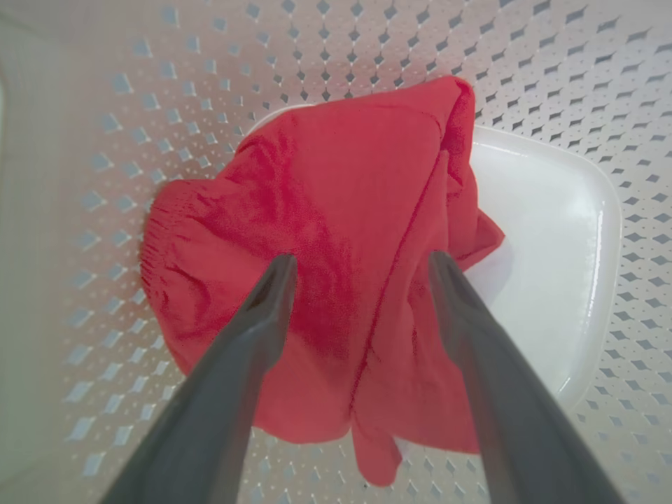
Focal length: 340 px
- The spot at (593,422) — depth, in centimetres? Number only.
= 20.3
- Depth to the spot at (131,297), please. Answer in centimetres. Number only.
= 14.5
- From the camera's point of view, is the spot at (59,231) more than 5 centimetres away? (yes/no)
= Yes
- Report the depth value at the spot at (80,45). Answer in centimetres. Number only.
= 9.6
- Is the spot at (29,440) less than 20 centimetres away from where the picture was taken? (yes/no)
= Yes
